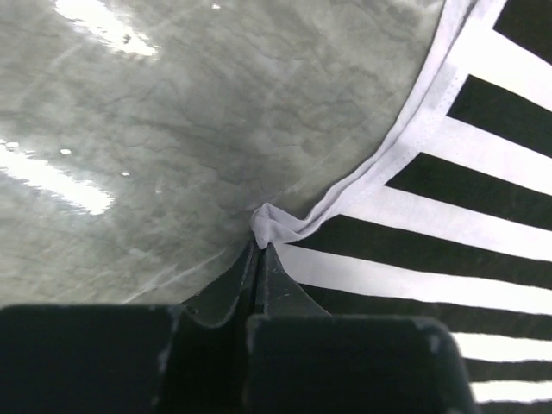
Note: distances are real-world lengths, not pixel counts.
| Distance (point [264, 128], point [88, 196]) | 2.8 in |
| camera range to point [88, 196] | 5.0 in |
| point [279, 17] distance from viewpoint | 4.9 in |
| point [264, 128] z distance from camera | 5.4 in |
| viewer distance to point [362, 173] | 6.1 in |
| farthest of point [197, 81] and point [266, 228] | Point [266, 228] |
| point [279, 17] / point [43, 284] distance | 5.4 in |
